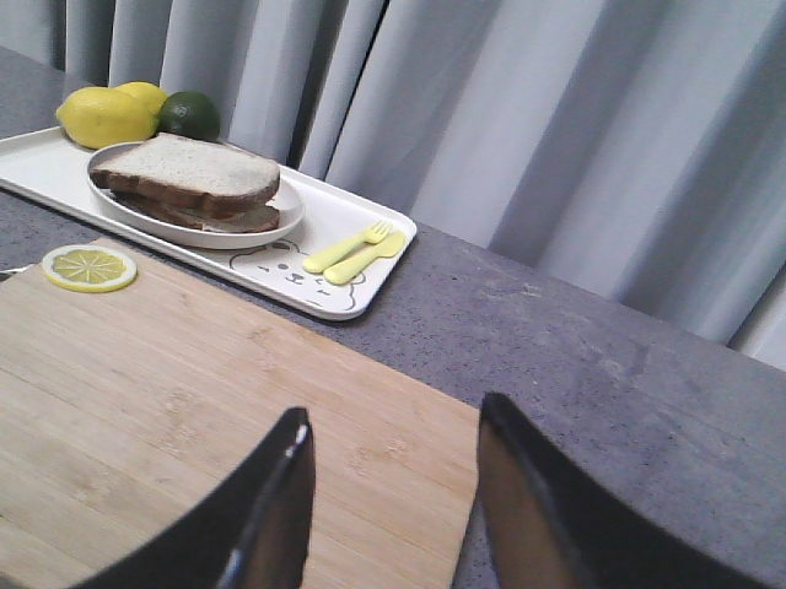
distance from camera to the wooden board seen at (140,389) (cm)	34.3
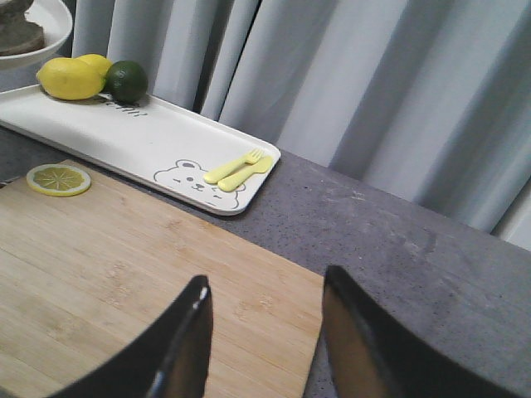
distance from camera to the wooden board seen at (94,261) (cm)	34.4
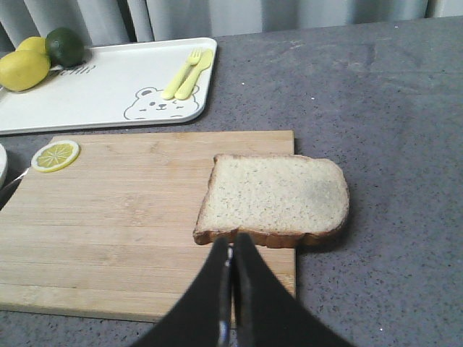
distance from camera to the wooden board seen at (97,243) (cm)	34.4
